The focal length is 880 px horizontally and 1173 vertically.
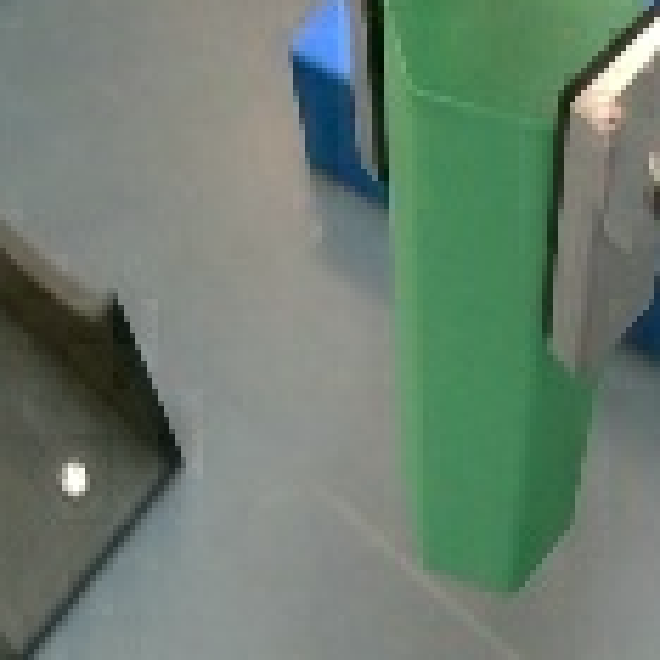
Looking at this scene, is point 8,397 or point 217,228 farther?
point 217,228

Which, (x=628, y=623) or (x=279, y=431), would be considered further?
(x=279, y=431)

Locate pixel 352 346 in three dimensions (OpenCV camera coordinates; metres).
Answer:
(0.010, 0.005, 0.365)

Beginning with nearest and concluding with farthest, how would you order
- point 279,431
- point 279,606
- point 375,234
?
point 279,606 → point 279,431 → point 375,234

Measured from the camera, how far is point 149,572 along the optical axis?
33.1cm

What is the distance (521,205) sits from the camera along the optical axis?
0.12 metres

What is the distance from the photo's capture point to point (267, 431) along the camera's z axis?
352 millimetres

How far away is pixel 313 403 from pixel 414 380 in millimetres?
204

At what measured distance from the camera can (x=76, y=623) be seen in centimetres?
32.6

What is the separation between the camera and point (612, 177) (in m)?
0.11

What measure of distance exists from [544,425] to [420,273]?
35mm

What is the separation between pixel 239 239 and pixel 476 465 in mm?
262

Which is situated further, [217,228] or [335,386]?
[217,228]

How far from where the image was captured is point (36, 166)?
452mm

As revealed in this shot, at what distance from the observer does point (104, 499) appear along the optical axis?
0.34m

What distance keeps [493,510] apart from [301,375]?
0.669 feet

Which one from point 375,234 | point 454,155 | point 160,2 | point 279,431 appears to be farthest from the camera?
point 160,2

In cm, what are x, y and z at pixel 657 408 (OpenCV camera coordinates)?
(12.6, 2.3, 32.6)

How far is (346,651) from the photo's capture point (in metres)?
0.30

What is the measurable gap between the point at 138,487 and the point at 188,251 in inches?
3.84

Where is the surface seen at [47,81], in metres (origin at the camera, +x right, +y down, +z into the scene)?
(-0.143, -0.095, 0.483)

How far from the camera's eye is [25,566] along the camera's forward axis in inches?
13.12

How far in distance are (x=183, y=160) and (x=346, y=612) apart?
0.657ft
